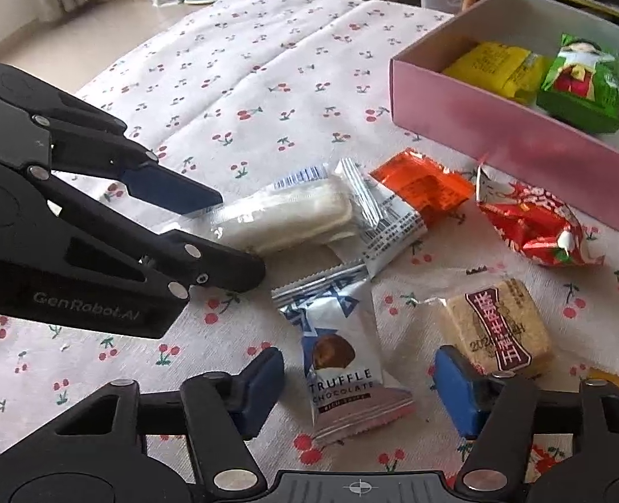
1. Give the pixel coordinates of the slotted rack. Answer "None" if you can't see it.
None
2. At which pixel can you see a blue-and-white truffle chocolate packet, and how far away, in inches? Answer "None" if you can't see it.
(346, 362), 5.7 inches
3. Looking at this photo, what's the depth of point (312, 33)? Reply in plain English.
13.8 inches or so.
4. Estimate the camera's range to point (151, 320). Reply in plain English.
Roughly 4.6 inches.
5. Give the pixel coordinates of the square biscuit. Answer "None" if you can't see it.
(497, 327)
